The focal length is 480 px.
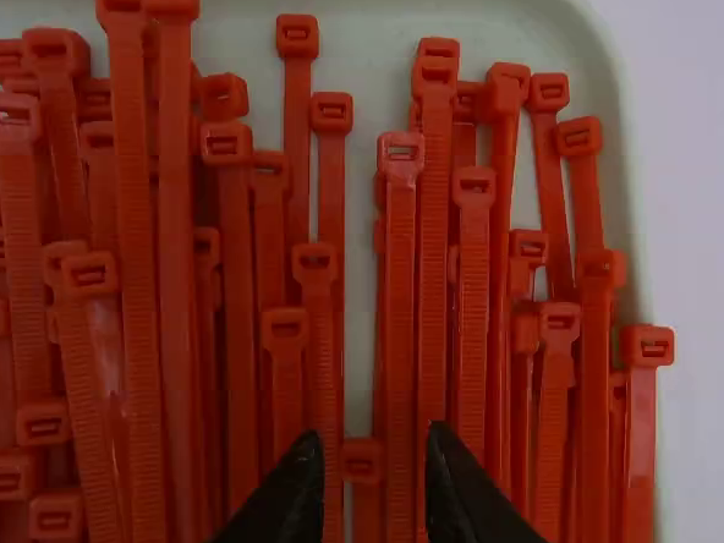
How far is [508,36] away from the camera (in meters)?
0.11

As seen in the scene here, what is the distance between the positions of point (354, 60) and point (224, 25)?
3.0cm

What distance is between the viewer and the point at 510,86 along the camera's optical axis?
0.334ft

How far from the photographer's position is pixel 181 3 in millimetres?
91

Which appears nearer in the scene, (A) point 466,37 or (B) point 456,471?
(B) point 456,471

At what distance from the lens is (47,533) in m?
0.09

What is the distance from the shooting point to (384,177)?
0.10 m

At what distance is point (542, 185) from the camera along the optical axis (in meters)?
0.11

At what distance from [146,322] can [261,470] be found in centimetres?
3.8

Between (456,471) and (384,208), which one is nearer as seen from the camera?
(456,471)

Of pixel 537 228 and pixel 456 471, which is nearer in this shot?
pixel 456 471

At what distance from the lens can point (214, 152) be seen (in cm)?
9.5

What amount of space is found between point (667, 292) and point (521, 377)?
0.154ft

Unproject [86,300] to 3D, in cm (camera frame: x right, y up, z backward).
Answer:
(-5.2, -0.5, -9.0)

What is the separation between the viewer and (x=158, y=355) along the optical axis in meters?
0.09

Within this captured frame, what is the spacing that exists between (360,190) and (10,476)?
0.287 feet

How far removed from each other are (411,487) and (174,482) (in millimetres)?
48

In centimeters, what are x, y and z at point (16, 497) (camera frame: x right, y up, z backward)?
(-6.3, -4.1, -8.8)

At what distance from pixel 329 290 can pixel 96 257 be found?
4.4 cm

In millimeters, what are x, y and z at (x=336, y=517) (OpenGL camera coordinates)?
(-5, -52, -99)

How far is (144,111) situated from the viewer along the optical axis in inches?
3.67
